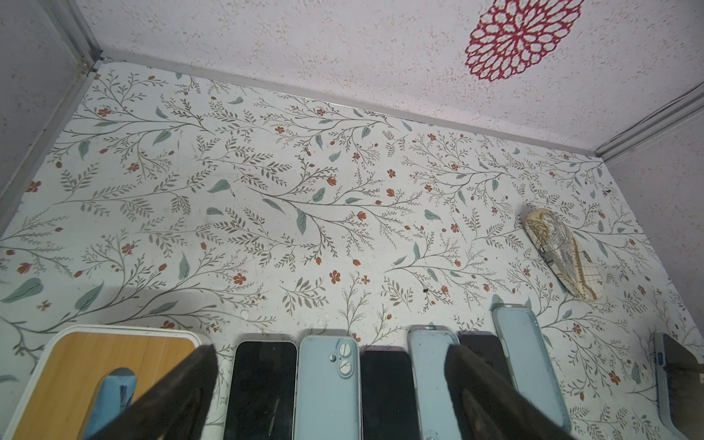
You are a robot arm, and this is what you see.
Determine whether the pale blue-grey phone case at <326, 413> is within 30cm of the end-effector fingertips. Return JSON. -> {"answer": true}
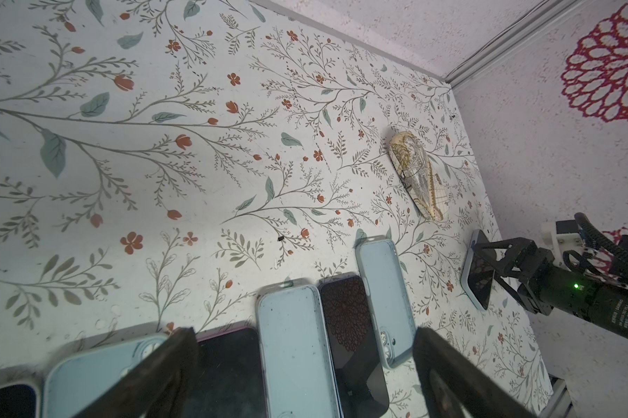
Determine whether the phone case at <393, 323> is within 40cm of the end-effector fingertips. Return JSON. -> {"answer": true}
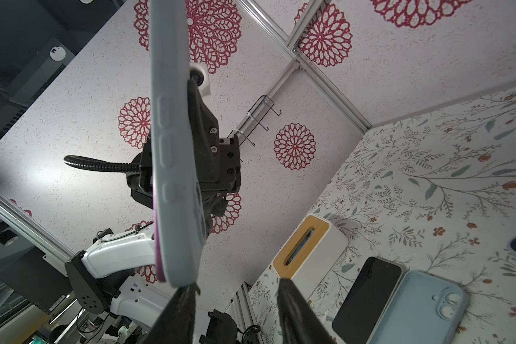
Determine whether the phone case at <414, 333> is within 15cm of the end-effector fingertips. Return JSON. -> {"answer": false}
